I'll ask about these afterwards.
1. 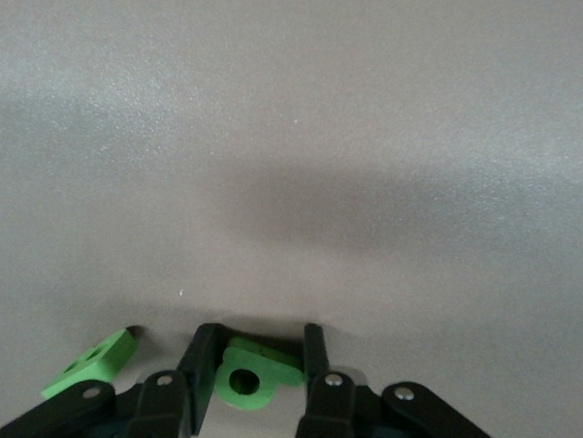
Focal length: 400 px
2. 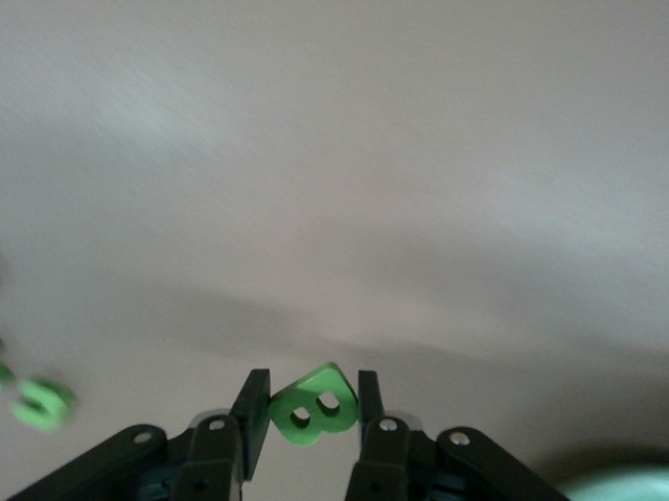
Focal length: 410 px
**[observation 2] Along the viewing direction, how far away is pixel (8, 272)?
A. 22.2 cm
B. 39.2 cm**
A

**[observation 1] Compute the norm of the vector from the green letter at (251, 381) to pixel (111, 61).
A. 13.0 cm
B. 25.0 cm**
A

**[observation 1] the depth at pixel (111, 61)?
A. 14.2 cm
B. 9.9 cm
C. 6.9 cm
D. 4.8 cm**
A

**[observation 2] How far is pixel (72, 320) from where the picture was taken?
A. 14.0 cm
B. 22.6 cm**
B

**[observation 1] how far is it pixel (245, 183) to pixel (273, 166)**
1.2 cm

